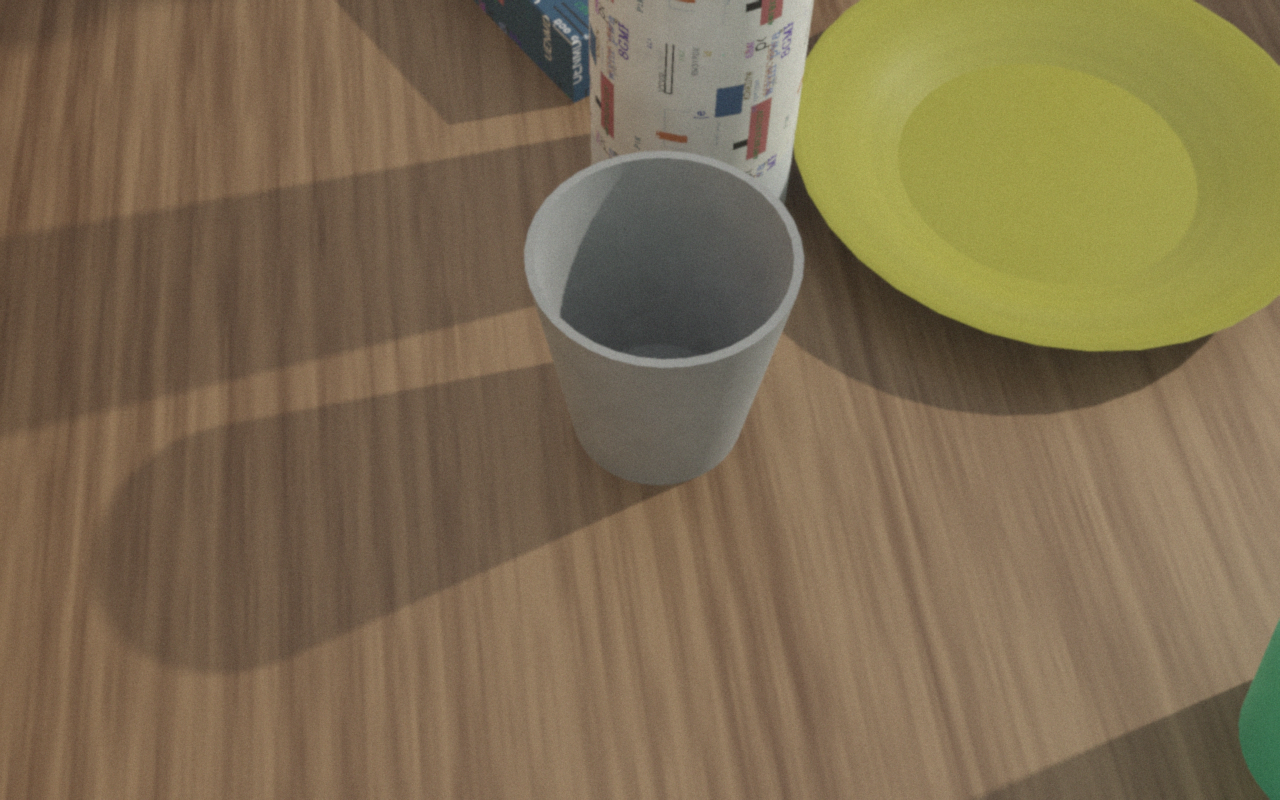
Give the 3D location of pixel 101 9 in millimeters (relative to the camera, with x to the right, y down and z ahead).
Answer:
(-229, -166, 655)

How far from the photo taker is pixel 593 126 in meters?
0.561

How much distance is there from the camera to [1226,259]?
571 mm

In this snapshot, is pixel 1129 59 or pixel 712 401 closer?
pixel 712 401

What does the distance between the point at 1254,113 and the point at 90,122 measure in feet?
1.522

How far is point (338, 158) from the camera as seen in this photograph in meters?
0.609

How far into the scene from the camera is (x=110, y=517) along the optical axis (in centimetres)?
51.6

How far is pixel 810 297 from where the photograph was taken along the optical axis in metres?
0.573

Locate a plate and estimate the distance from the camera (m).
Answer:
[1051,163], 0.607 m

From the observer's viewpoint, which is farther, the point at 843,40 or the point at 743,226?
the point at 843,40

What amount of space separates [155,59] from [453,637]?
29.7 cm

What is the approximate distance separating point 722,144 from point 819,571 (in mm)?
149

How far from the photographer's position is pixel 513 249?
584 millimetres

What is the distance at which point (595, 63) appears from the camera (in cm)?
53.0

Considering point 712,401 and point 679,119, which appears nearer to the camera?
point 712,401

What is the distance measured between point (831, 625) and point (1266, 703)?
131 millimetres

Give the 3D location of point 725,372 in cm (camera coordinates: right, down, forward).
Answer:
(2.6, -0.8, 45.9)

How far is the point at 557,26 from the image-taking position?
605mm
